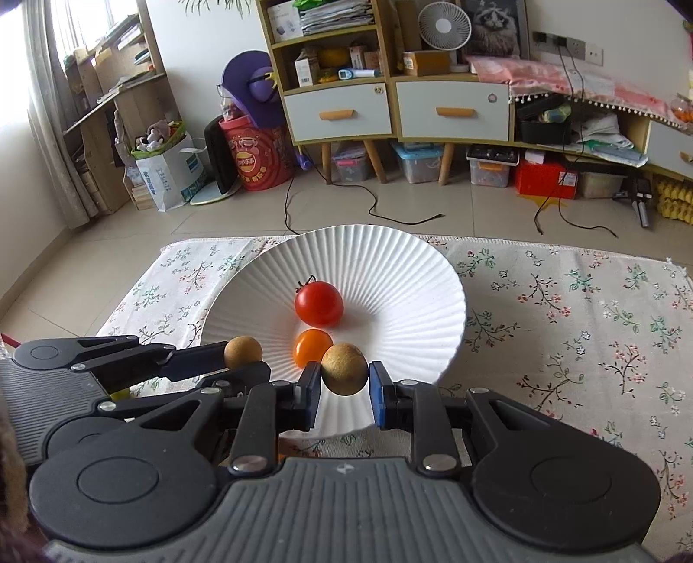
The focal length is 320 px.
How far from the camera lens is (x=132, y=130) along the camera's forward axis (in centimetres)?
123.4

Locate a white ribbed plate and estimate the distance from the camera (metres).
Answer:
(416,277), 0.265 metres

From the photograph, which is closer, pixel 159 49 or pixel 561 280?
pixel 561 280

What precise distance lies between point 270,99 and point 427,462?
1309mm

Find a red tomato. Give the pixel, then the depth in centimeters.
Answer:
[319,303], 26.2 centimeters

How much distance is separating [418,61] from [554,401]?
987 mm

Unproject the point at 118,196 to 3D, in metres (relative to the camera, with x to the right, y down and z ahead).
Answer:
(-1.523, -0.662, 1.711)

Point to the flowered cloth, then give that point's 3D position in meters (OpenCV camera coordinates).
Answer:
(563,312), at (0.202, 0.016, 0.247)

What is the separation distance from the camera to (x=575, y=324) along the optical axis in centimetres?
23.5

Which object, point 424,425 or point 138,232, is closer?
point 424,425

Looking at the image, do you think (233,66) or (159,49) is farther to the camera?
(159,49)

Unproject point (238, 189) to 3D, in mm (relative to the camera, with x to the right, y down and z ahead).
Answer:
(-486, -486, 1385)

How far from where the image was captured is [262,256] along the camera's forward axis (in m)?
0.314

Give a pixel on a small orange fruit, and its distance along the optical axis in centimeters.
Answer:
(311, 345), 23.3 centimeters

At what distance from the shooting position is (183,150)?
4.145ft

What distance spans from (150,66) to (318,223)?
4.641 ft

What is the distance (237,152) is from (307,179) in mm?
331

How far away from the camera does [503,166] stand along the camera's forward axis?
967 millimetres

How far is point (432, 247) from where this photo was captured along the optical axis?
0.265 m

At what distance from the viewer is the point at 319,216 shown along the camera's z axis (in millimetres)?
1082

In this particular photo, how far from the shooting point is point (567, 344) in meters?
0.223
